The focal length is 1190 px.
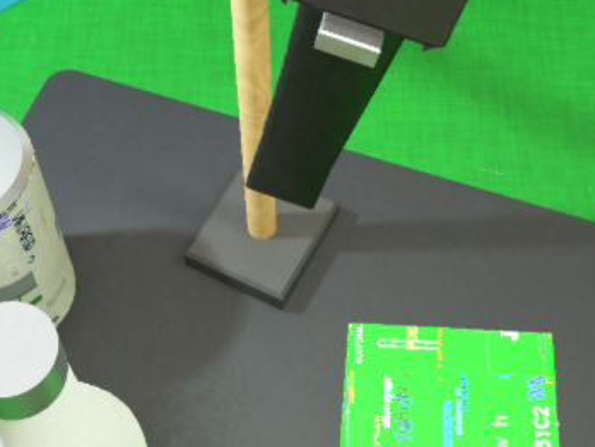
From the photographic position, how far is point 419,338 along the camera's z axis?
36.6 centimetres

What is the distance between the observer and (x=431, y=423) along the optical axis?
35.2 cm

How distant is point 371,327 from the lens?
1.207 ft

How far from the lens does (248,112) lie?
0.513m

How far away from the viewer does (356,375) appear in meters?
0.360
